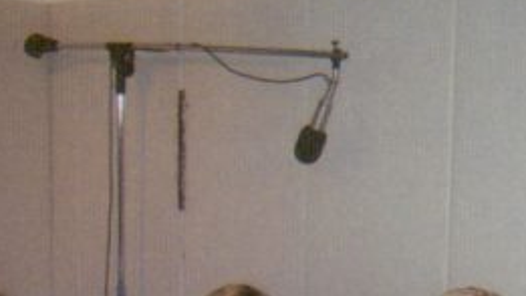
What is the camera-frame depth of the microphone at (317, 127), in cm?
440.6
